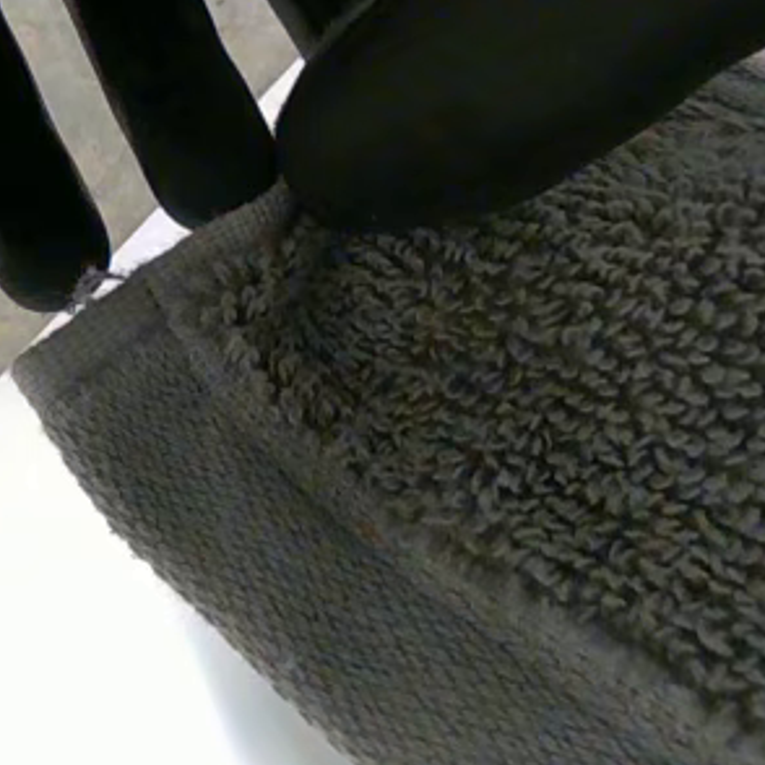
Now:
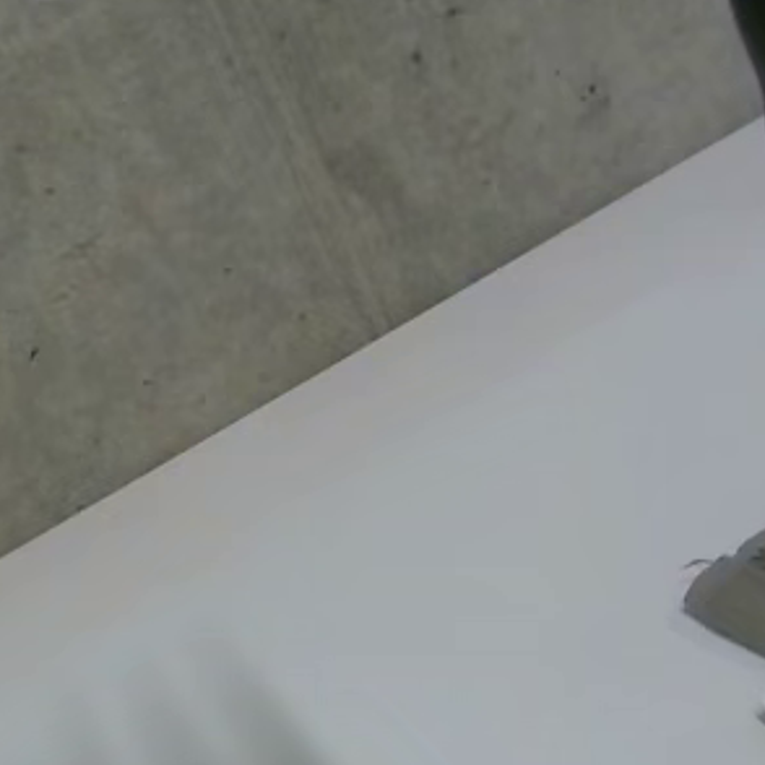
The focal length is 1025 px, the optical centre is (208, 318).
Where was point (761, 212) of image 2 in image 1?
out of view
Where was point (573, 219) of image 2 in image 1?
out of view
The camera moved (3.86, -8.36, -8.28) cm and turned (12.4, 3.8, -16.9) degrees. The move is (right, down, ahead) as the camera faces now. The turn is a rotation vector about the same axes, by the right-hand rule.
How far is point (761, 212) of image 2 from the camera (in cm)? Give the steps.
Match in image 1: out of view, so can't triangulate
Depth by eye ≈ 56.9 cm
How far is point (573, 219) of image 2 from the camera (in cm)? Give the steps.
Match in image 1: out of view, so can't triangulate
Depth by eye ≈ 70.9 cm
